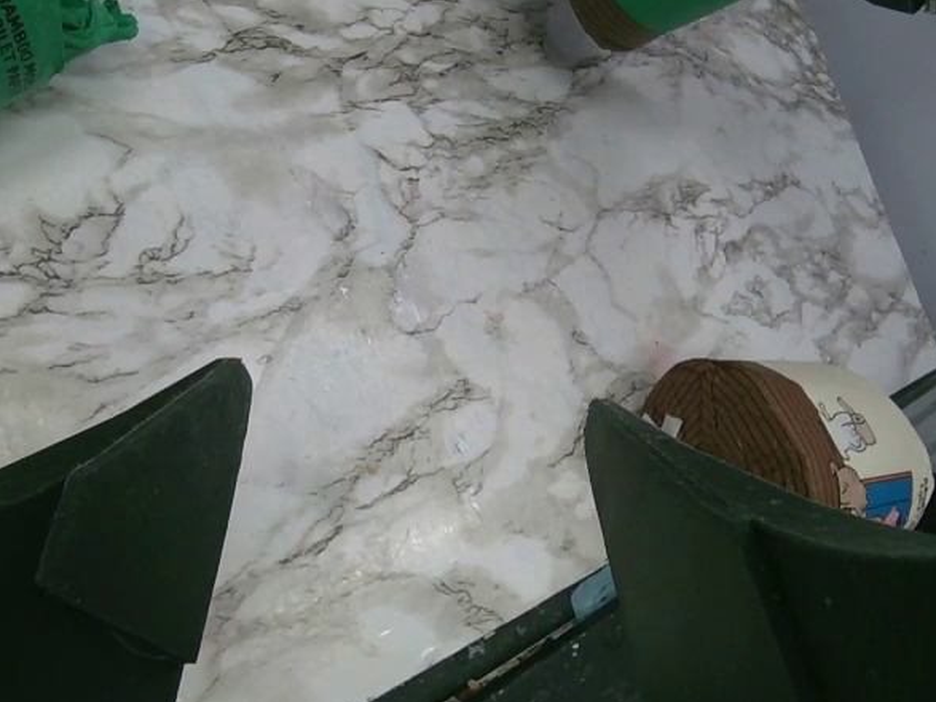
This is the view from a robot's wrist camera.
The distance from the fingertips to the green roll located at (11, 13) is 6.7 inches.
